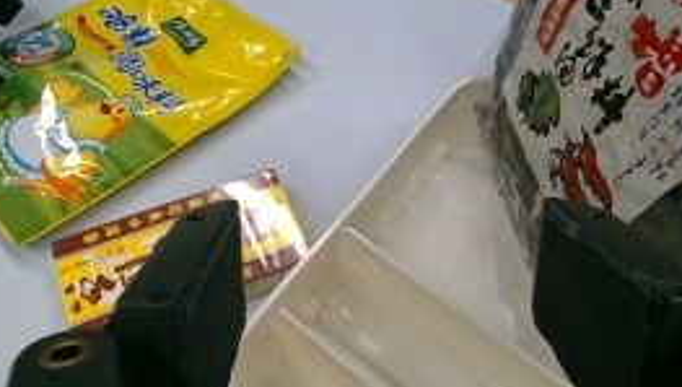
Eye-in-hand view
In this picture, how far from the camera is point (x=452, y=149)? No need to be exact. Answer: 341 millimeters
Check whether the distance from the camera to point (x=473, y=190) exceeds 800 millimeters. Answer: nope
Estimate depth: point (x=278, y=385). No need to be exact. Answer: 257 millimeters
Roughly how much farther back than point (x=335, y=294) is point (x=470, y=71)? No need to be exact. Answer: 105 millimeters
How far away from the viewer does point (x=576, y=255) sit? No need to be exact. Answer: 86 millimeters
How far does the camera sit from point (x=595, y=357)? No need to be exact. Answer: 80 millimeters
